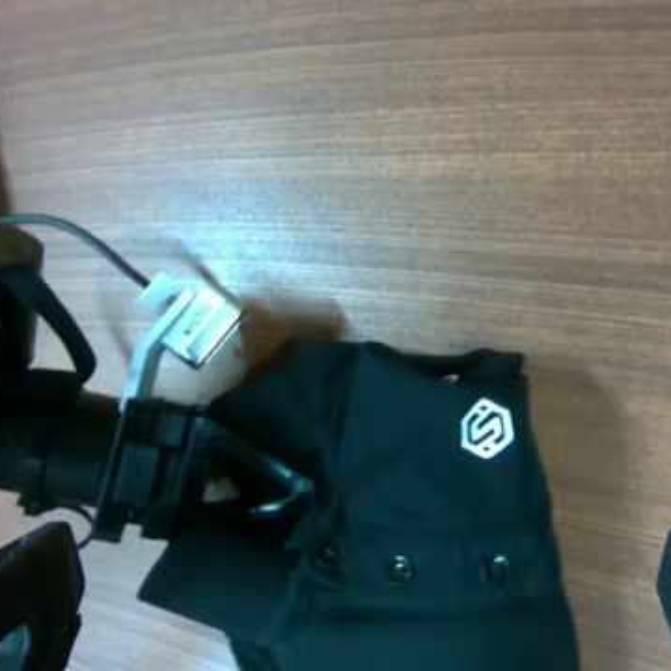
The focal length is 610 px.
**In the actual world, the black garment at x=403, y=580 is how far from the small white logo at x=487, y=425?
A. 0.114 meters
B. 0.075 meters
C. 0.049 meters**
B. 0.075 meters

**Can the hand, opened 0.01 meters, get around the small white logo at x=487, y=425?
A. Yes
B. No**
B. No

**What's the distance to the small white logo at x=487, y=425 from the camera position?
A. 0.530 meters
B. 0.263 meters**
B. 0.263 meters

